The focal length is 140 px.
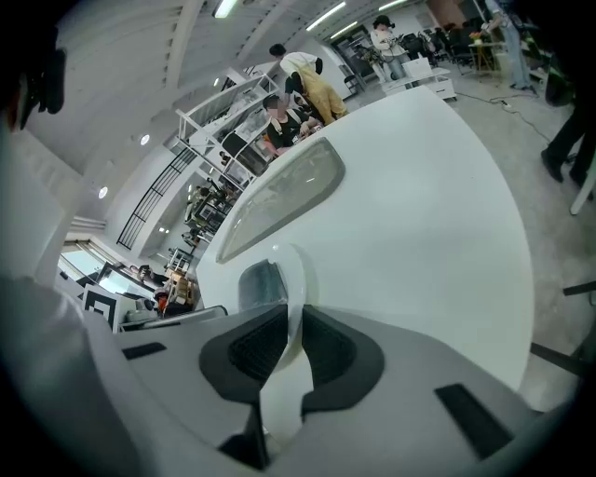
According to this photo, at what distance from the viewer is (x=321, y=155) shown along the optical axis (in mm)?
265

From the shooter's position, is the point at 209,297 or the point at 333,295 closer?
the point at 333,295

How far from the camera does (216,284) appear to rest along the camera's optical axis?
28.4cm

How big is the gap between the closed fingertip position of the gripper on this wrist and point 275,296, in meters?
0.02

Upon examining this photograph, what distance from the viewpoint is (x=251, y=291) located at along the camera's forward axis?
140 mm

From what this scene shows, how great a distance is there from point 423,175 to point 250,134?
9.031 feet

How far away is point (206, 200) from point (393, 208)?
12.127ft

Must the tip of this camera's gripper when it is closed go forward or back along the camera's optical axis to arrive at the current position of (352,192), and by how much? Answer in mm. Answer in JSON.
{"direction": "forward", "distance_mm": 45}

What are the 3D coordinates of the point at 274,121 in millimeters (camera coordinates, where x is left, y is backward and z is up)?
(256, -1311, 1275)

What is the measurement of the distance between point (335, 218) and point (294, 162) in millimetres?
276

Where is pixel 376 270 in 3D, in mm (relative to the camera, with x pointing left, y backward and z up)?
(-57, -92, -25)

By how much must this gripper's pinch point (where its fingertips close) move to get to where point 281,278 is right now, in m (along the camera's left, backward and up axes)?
(0.008, -0.029, 0.011)

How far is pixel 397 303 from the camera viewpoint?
0.07m

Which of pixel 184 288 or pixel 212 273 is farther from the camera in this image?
pixel 184 288

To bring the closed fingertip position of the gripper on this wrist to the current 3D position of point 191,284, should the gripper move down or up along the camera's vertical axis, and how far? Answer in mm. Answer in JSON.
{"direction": "down", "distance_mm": 1051}

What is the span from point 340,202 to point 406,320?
0.13 meters

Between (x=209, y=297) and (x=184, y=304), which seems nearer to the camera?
(x=209, y=297)

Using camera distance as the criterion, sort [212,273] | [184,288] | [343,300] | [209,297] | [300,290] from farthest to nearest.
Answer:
[184,288] → [212,273] → [209,297] → [300,290] → [343,300]

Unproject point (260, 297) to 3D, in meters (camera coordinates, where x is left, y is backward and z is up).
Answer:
(0.037, -0.131, -0.062)

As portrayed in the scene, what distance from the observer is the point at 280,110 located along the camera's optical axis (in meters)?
1.21

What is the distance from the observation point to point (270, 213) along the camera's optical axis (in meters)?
0.27

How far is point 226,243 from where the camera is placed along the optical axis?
37.6 centimetres

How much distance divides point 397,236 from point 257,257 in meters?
0.19

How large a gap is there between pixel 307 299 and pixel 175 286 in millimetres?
3269

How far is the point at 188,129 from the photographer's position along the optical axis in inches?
57.02

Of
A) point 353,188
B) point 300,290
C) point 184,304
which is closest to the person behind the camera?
point 300,290

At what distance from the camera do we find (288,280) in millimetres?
131
